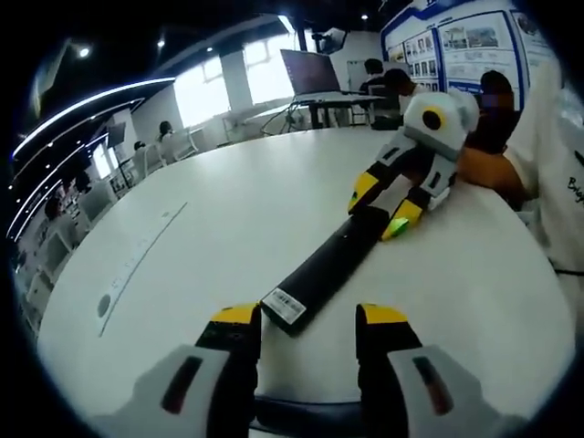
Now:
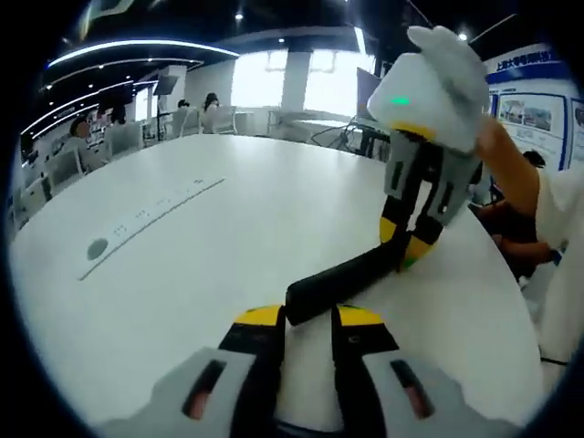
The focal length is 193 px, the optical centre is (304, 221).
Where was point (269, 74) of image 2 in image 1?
[209, 84]
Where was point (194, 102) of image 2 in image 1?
[148, 140]
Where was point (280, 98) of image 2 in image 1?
[228, 102]
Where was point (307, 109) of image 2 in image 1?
[257, 104]
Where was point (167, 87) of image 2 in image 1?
[118, 135]
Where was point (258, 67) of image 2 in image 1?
[196, 81]
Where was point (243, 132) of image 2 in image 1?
[203, 148]
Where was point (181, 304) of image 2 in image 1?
[176, 322]
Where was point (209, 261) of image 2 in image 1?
[189, 278]
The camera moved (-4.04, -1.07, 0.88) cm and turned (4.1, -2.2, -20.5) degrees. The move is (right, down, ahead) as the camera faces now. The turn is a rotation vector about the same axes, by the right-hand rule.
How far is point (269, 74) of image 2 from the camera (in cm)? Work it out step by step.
Match in image 1: (209, 84)
Lens distortion: too large to triangulate
Estimated depth ≈ 369.9 cm
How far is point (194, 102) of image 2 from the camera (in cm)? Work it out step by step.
Match in image 1: (148, 140)
Lens distortion: too large to triangulate
Estimated depth ≈ 428.1 cm
